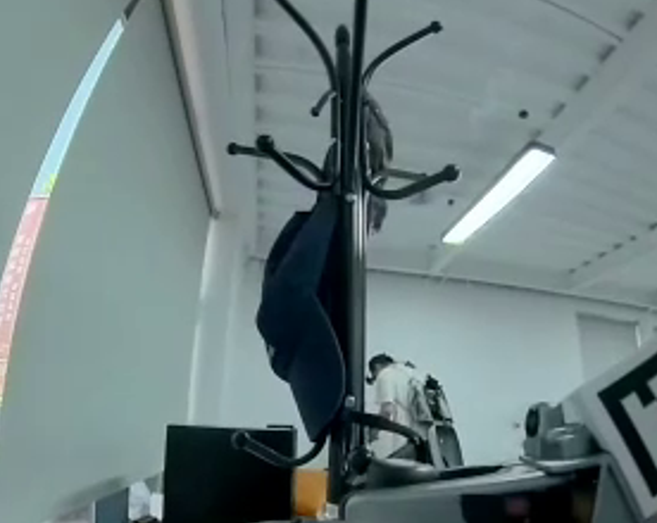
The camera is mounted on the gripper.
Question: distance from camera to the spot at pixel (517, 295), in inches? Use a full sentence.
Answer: From the viewpoint of this photo, the spot at pixel (517, 295) is 160.4 in away.

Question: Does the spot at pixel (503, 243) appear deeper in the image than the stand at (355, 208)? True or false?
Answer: True.

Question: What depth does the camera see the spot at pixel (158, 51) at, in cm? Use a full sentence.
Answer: The depth of the spot at pixel (158, 51) is 131.2 cm.

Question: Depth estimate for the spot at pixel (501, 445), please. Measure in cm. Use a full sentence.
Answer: Along the camera's viewing axis, the spot at pixel (501, 445) is 319.7 cm out.

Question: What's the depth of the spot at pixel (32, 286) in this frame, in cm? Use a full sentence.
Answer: Measured from the camera, the spot at pixel (32, 286) is 63.6 cm away.

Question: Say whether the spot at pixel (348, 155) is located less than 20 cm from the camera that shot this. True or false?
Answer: False.

